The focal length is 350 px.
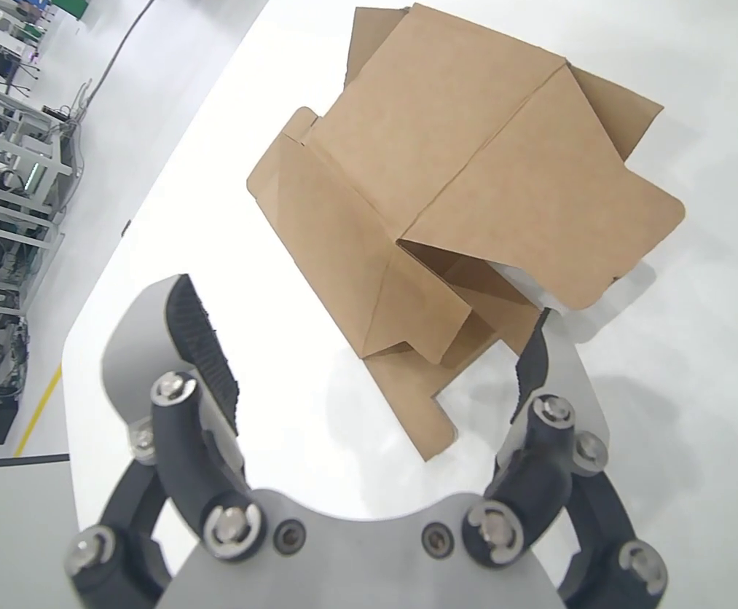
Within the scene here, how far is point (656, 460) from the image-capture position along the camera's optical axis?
0.371 feet

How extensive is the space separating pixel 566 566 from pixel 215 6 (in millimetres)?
2776

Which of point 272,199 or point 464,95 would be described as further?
point 272,199

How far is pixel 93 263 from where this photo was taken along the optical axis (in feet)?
7.150

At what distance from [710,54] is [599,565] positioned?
18.8cm

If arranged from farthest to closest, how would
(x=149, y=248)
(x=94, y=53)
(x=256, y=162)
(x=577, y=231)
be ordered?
(x=94, y=53) > (x=149, y=248) > (x=256, y=162) > (x=577, y=231)

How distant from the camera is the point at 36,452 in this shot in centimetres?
213.4

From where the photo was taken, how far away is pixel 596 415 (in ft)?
0.285

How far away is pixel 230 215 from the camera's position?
286 mm

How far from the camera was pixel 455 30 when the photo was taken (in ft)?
0.424

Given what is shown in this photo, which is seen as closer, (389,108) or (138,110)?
(389,108)

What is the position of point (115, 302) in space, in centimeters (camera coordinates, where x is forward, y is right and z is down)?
(37.5, -28.4, -0.2)

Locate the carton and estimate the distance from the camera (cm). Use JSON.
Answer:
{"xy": [476, 183], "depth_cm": 11.3}

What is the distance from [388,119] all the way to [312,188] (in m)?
0.049

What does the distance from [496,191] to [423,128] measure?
0.134ft

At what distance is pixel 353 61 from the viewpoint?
174mm

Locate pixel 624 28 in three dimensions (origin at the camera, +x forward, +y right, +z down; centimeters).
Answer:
(14.6, 11.7, -12.6)

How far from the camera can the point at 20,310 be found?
2.863 metres
